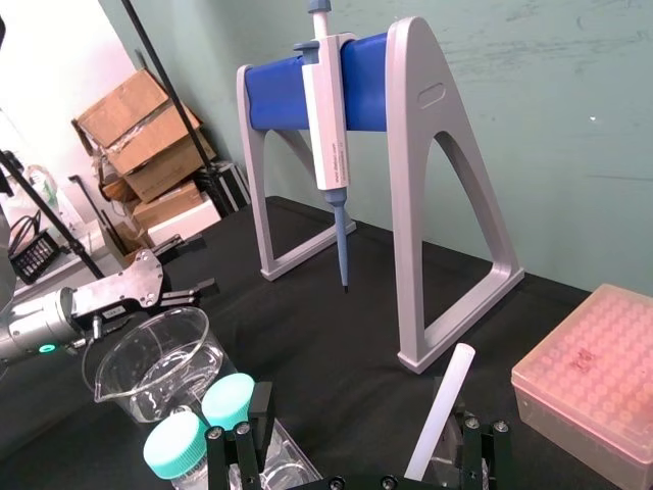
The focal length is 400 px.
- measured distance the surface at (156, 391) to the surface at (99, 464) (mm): 186
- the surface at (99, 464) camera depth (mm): 387
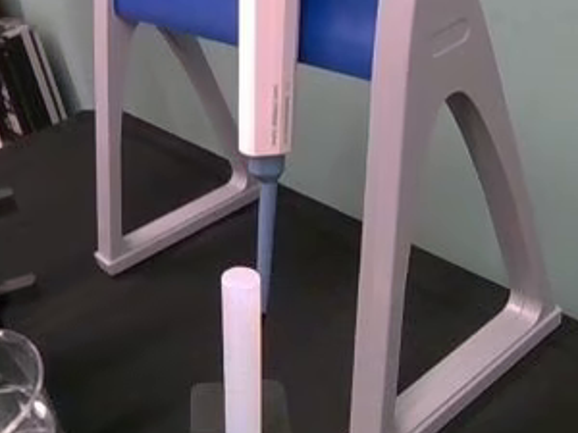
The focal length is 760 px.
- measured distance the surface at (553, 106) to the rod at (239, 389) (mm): 689
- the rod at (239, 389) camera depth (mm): 152
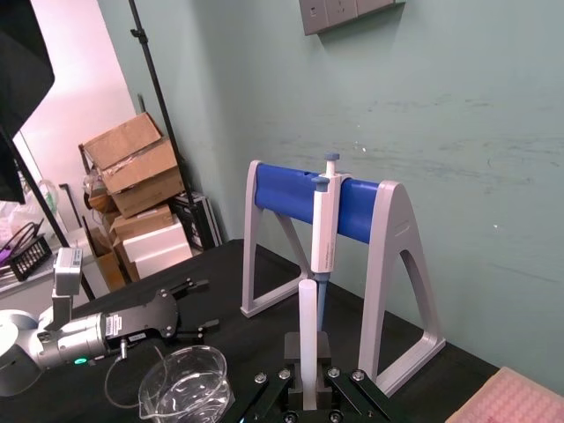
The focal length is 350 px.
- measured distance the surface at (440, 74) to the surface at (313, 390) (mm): 663
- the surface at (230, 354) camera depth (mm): 555
